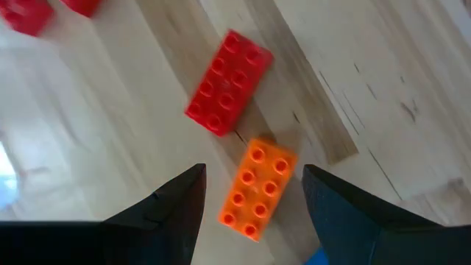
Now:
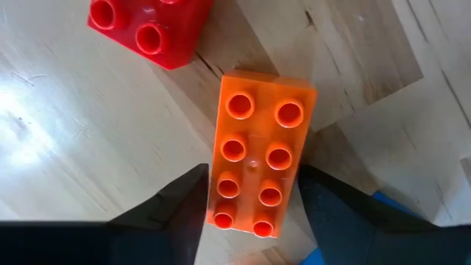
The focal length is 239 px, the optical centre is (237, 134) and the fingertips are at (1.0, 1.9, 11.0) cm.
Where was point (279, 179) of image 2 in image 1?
[267, 201]
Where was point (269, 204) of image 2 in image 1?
[259, 215]
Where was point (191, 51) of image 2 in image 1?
[232, 129]
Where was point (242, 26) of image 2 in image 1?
[260, 118]
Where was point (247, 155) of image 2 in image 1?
[253, 183]
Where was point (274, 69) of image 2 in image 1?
[276, 141]
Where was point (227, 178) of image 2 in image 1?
[239, 193]
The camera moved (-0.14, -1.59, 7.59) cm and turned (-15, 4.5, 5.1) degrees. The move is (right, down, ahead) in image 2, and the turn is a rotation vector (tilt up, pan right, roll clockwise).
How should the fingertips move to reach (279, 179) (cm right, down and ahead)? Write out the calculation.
In image 1: (267, 201)
Lens distortion: small
With the camera's turn undone = (267, 201) rotated by (15, -4.5, -5.1) degrees = (250, 135)
Disparity in y = 135 - 179 = -44 px
Pixels from centre = 135 - 134 = 1 px
Depth = (focal length * move down - pixels from centre * move ahead) / disparity = (239 * (-1.59) - 1 * 7.59) / (-44) = (-380.01 - 7.59) / (-44) = -387.6 / (-44) = 8.8 cm
Right of the camera = (x - centre x) * depth / focal length = (279 - 237) * 8.8 / 239 = 1.5 cm
Down from the camera = (y - centre y) * depth / focal length = (179 - 134) * 8.8 / 239 = 1.7 cm
From the fingertips = (right, down, depth) - fingertips = (1.5, 1.7, 8.8) - (1.0, 1.9, 11.0) = (0.5, -0.2, -2.2) cm
Would the fingertips close on that exact spot? yes
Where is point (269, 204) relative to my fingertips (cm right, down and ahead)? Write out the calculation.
In image 1: (259, 215)
Lens distortion: small
With the camera's turn undone = (259, 215) rotated by (15, -4.5, -5.1) degrees = (243, 148)
Disparity in y = 148 - 204 = -56 px
Pixels from centre = 148 - 134 = 14 px
Depth = (focal length * move down - pixels from centre * move ahead) / disparity = (239 * (-1.59) - 14 * 7.59) / (-56) = (-380.01 - 106.26) / (-56) = -486.27 / (-56) = 8.7 cm
Right of the camera = (x - centre x) * depth / focal length = (269 - 237) * 8.7 / 239 = 1.2 cm
Down from the camera = (y - centre y) * depth / focal length = (204 - 134) * 8.7 / 239 = 2.5 cm
From the fingertips = (right, down, depth) - fingertips = (1.2, 2.5, 8.7) - (1.0, 1.9, 11.0) = (0.2, 0.6, -2.3) cm
Would the fingertips close on that exact spot? yes
